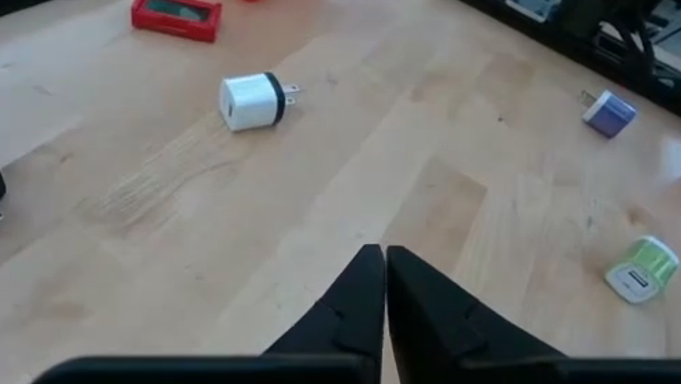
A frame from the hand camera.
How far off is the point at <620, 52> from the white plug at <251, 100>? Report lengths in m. 0.444
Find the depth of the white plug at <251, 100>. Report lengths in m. 0.275
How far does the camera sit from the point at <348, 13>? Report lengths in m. 0.431
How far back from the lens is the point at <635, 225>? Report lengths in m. 0.343
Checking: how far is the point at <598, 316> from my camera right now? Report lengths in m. 0.275
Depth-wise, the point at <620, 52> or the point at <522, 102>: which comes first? point at <522, 102>
